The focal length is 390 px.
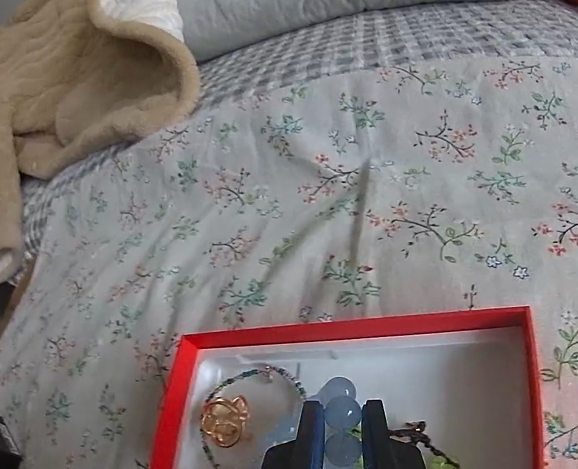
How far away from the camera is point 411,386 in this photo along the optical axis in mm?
148

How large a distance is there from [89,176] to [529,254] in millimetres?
583

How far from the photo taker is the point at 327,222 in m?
0.297

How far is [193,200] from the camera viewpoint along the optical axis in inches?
17.08

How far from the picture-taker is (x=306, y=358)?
0.597 feet

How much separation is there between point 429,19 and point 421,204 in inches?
14.46

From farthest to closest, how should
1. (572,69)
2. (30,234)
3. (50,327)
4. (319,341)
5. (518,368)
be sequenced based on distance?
(30,234)
(50,327)
(572,69)
(319,341)
(518,368)

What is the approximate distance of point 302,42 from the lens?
21.44 inches

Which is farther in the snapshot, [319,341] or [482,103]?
[482,103]

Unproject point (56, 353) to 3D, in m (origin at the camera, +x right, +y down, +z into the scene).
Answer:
(-0.252, 0.109, 0.342)

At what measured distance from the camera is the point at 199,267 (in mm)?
333

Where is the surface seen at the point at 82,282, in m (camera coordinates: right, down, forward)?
(-0.251, 0.044, 0.416)

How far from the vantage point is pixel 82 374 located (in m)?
0.302

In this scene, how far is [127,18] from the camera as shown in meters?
0.530

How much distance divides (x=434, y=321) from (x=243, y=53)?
2.034 feet

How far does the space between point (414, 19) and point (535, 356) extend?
540mm

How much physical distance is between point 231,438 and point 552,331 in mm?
178

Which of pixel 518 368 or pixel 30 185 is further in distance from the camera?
pixel 30 185

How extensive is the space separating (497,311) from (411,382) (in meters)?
0.048

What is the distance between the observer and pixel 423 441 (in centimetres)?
13.0

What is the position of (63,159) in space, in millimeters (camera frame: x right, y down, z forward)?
(-469, -179, 696)

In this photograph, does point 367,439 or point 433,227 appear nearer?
point 367,439

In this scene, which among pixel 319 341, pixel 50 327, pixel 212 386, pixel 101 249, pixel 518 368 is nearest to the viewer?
pixel 518 368
